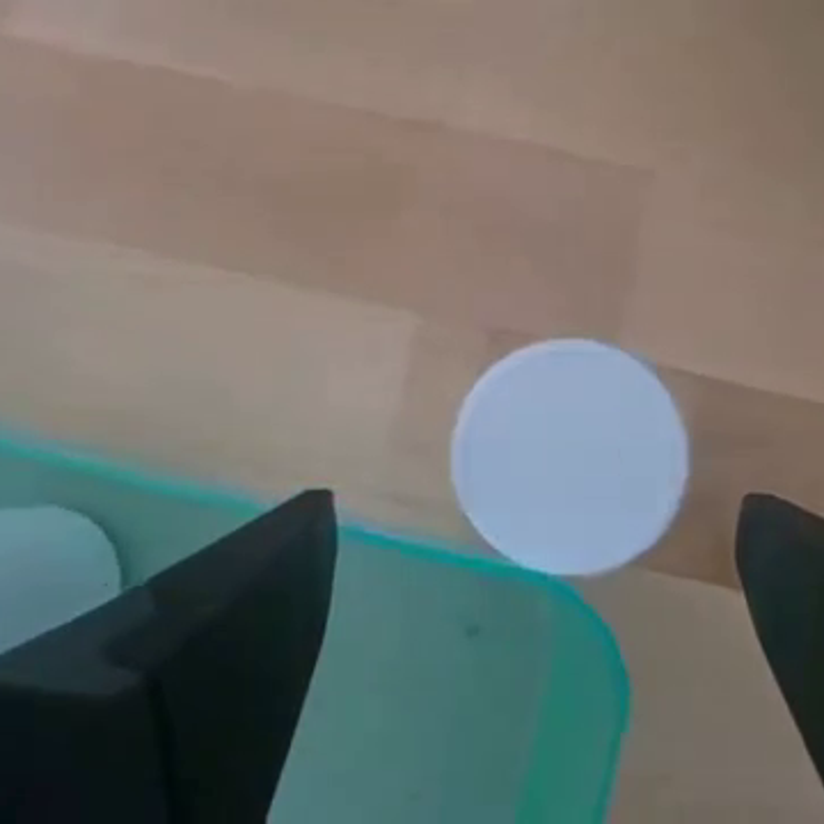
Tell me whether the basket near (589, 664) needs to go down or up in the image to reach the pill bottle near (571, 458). up
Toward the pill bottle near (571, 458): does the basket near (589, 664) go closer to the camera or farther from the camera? closer
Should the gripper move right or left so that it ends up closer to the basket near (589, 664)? right
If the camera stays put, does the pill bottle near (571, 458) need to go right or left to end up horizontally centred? left
